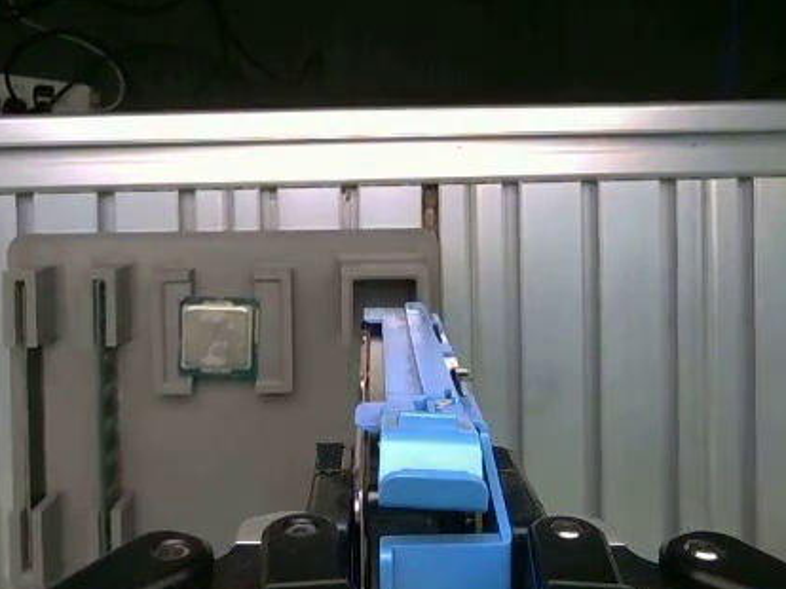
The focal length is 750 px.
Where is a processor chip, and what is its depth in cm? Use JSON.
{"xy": [217, 339], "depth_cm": 34.9}
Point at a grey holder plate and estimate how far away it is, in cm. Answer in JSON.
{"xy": [149, 462], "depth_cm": 35.9}
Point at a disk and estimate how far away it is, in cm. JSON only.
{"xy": [405, 377], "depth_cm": 17.6}
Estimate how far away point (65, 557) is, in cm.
35.4
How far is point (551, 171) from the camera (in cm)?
37.3
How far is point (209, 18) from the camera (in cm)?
119.3
